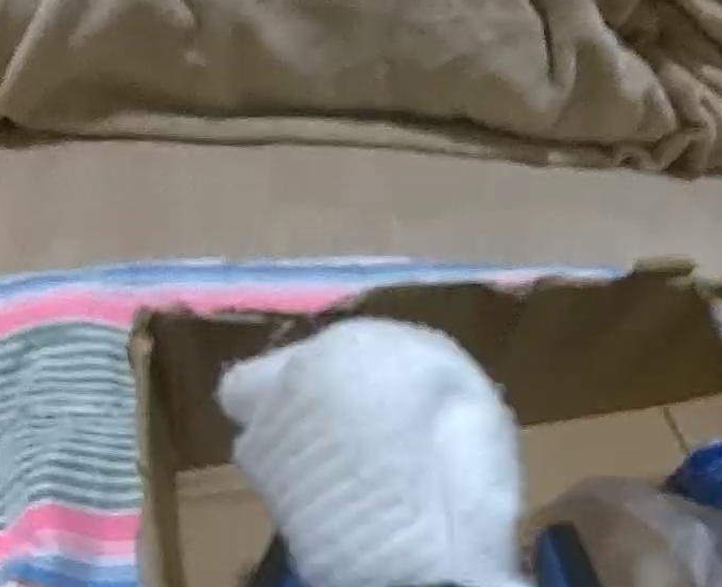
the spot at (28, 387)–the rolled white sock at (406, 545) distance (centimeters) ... 16.7
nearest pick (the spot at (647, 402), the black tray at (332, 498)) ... No black tray in view
